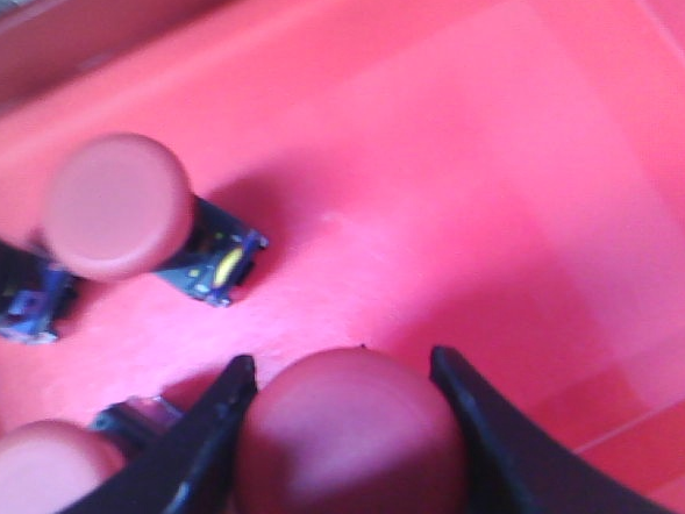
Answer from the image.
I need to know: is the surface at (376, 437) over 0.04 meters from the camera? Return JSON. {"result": true}
